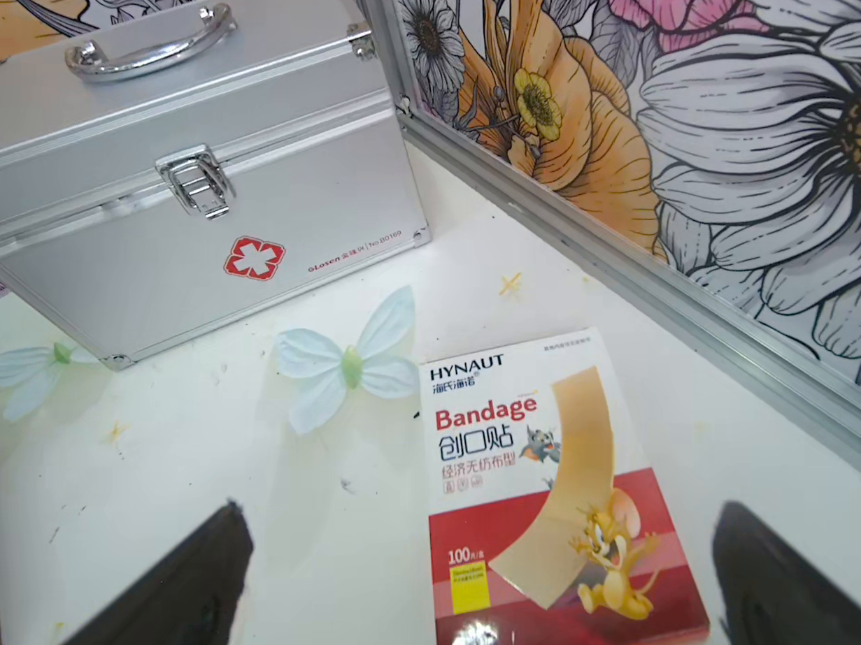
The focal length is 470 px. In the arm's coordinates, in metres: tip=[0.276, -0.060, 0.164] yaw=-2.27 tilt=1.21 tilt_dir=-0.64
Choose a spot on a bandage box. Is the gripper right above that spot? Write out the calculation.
Bandage box: at (547, 509)
Going straight down, the gripper lands at: (526, 616)
Offset right in the picture: about 0.012 m
Offset up in the picture: about 0.036 m
Picture right, in the arm's axes = (cos(yaw), sin(yaw)) = (cos(-2.27), sin(-2.27)) = (-0.644, -0.765)
Picture up, in the arm's axes = (-sin(yaw), cos(yaw)) = (0.765, -0.644)
Move = offset right * picture right + offset up * picture up = 0.012 * (-0.644, -0.765) + 0.036 * (0.765, -0.644) = (0.020, -0.032) m
Goal = tip + move = (0.276, -0.060) + (0.020, -0.032) = (0.296, -0.092) m
Distance to move = sqrt(0.020^2 + (-0.032)^2) = 0.038 m
Lined up (within 0.02 m)? 0.038 >= 0.02, so no
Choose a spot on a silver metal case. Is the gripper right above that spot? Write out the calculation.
Silver metal case: at (167, 165)
Going straight down, the gripper lands at: (526, 616)
Offset right in the picture: about -0.189 m
Offset up in the picture: about 0.190 m
Picture right, in the arm's axes = (cos(yaw), sin(yaw)) = (cos(-2.27), sin(-2.27)) = (-0.644, -0.765)
Picture up, in the arm's axes = (-sin(yaw), cos(yaw)) = (0.765, -0.644)
Move = offset right * picture right + offset up * picture up = -0.189 * (-0.644, -0.765) + 0.190 * (0.765, -0.644) = (0.267, 0.022) m
Goal = tip + move = (0.276, -0.060) + (0.267, 0.022) = (0.543, -0.038) m
Distance to move = sqrt(0.267^2 + 0.022^2) = 0.268 m
Lined up (within 0.02 m)? 0.268 >= 0.02, so no
